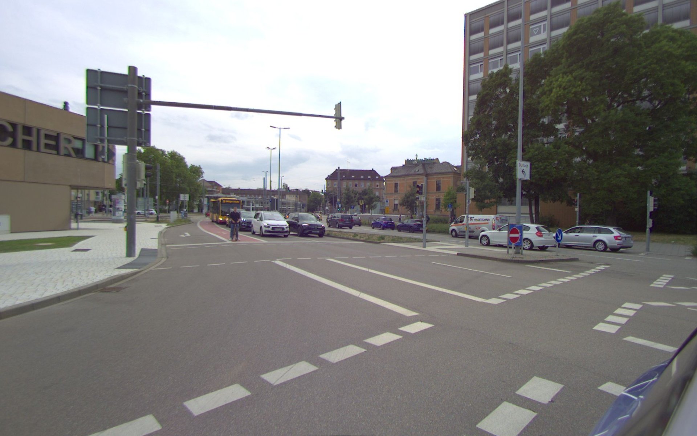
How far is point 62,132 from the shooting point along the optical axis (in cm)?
2315

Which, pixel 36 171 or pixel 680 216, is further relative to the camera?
pixel 680 216

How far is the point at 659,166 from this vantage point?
2769 centimetres

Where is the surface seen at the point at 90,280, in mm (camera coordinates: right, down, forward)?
(-5232, 1318, 7441)

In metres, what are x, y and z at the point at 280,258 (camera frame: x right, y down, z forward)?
(-2.01, 1.37, 11.50)

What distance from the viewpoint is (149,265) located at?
34.3ft

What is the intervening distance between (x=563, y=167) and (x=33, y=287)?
33940mm

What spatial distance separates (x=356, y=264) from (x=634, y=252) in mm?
17600

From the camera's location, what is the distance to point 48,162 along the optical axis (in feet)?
72.9

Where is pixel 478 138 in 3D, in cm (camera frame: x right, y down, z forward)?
(1378, -741, 3691)

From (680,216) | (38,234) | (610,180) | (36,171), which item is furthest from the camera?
(680,216)

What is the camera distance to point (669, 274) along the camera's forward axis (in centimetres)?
1090

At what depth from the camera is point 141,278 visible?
8.23 metres

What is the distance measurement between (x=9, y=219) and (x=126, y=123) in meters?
13.5

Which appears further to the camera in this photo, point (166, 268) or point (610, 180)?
point (610, 180)

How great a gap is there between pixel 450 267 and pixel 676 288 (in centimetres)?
514

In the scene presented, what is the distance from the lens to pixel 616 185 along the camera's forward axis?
93.7 feet

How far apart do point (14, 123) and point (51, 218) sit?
18.5 feet

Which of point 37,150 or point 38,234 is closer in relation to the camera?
point 38,234

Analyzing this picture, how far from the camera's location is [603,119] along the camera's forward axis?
94.6 feet

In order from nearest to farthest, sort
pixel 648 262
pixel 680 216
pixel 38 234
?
pixel 648 262 → pixel 38 234 → pixel 680 216

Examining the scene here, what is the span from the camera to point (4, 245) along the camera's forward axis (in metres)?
15.0

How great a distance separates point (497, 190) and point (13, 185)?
34.1 meters
